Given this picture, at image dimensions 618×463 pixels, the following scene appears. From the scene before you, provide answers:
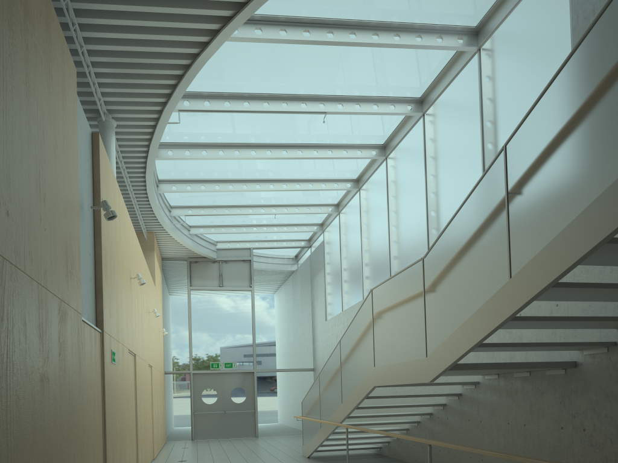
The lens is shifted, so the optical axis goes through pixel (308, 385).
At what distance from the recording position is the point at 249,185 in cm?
1131

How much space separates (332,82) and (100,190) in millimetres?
4311

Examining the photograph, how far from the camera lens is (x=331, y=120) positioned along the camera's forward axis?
8917mm

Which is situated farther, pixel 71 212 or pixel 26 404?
pixel 71 212

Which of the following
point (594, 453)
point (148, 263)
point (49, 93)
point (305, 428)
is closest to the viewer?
point (49, 93)

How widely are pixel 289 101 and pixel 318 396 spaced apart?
494 centimetres

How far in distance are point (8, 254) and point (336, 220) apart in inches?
475

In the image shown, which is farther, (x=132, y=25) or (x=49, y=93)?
(x=132, y=25)

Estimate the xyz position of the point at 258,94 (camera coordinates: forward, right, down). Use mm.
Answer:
(7845, -771, -4440)

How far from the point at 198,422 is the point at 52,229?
12858 mm

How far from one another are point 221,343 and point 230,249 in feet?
9.90

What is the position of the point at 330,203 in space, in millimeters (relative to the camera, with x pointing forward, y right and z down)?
(13356, 558, -4729)

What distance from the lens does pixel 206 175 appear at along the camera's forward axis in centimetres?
1081

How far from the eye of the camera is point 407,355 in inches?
219

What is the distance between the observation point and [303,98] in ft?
26.5

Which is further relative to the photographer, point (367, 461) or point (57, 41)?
point (367, 461)

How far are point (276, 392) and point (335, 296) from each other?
399cm

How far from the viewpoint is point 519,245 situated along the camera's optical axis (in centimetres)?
360

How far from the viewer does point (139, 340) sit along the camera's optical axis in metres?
8.75

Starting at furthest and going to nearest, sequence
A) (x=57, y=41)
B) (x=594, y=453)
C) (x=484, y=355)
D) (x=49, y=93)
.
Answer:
(x=484, y=355), (x=594, y=453), (x=57, y=41), (x=49, y=93)

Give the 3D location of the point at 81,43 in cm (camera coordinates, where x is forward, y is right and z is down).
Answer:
(556, -247, -371)

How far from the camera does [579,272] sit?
515 centimetres

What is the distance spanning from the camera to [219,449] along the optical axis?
13.0m
